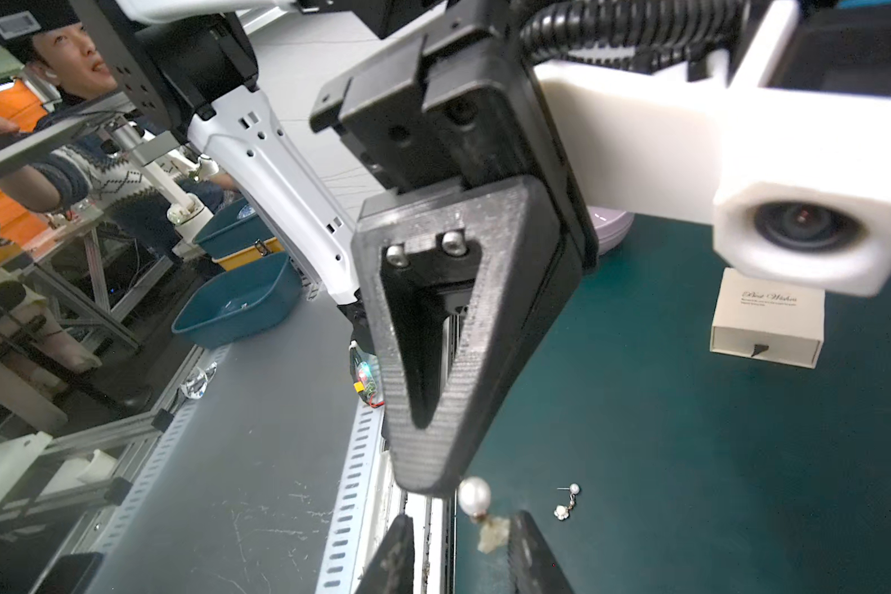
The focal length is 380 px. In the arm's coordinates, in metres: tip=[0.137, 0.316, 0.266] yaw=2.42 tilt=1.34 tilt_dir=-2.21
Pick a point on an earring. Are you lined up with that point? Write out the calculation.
Earring: at (563, 510)
Going straight down, the gripper lands: below the image
Offset right in the image ≈ 0.023 m
Offset up in the image ≈ 0.116 m
Image right, in the arm's axes = (cos(yaw), sin(yaw)) = (cos(2.42), sin(2.42)) = (-0.751, 0.661)
Image up, in the arm's axes = (-sin(yaw), cos(yaw)) = (-0.661, -0.751)
Move = offset right × image right + offset up × image up = 0.023 × (-0.751, 0.661) + 0.116 × (-0.661, -0.751) = (-0.094, -0.072) m
Target = tip + move = (0.137, 0.316) + (-0.094, -0.072) = (0.043, 0.244) m
Distance to move = √((-0.094)² + (-0.072)²) = 0.118 m
Lined up (within 0.02 m)? 0.118 ≥ 0.02, so no
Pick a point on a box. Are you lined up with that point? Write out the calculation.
Box: at (770, 316)
Going straight down, the gripper lands: below the image
Offset right in the image ≈ 0.244 m
Offset up in the image ≈ 0.235 m
Image right, in the arm's axes = (cos(yaw), sin(yaw)) = (cos(2.42), sin(2.42)) = (-0.751, 0.661)
Image up, in the arm's axes = (-sin(yaw), cos(yaw)) = (-0.661, -0.751)
Move = offset right × image right + offset up × image up = 0.244 × (-0.751, 0.661) + 0.235 × (-0.661, -0.751) = (-0.339, -0.015) m
Target = tip + move = (0.137, 0.316) + (-0.339, -0.015) = (-0.202, 0.301) m
Distance to move = √((-0.339)² + (-0.015)²) = 0.339 m
Lined up (within 0.02 m)? 0.339 ≥ 0.02, so no
